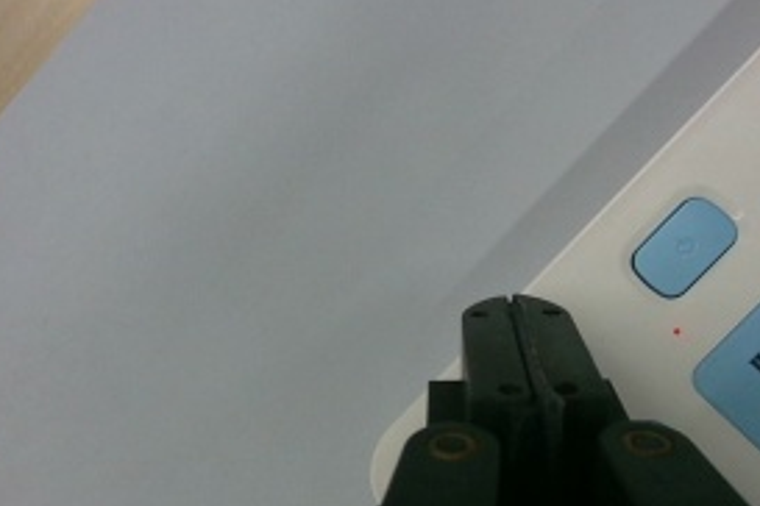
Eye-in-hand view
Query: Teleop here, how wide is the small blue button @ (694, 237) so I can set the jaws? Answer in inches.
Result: 0.4 in.
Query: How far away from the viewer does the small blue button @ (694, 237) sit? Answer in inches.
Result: 4.2 in.
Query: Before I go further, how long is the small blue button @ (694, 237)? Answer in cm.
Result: 1.7 cm.
